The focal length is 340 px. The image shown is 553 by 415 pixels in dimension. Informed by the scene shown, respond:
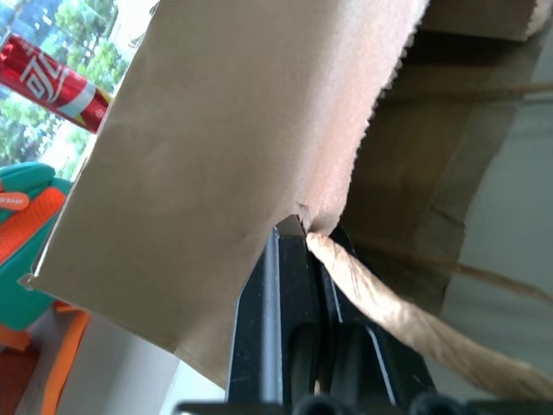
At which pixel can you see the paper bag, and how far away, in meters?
(243, 173), 0.121 meters

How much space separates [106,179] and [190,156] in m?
0.029

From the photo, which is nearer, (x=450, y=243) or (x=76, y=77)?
(x=450, y=243)

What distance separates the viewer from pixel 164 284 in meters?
0.112

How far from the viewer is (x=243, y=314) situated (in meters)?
0.062

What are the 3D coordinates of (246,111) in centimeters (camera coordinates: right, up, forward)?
(-1.0, 3.5, 12.4)

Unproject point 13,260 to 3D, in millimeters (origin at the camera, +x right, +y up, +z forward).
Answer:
(-193, -38, 251)

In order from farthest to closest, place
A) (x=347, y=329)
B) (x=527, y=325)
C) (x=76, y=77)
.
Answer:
(x=76, y=77) > (x=527, y=325) > (x=347, y=329)

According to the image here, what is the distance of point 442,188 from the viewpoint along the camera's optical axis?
128mm

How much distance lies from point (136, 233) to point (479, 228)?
114 millimetres

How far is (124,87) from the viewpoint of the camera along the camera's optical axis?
12.4 centimetres

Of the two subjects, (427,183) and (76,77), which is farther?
(76,77)

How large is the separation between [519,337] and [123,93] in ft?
0.490

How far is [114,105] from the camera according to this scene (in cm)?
12.2

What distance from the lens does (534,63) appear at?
0.124 m

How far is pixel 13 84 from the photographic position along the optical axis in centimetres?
37.5

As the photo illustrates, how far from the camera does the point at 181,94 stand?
0.409 feet

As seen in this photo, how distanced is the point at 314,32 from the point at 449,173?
0.071 m
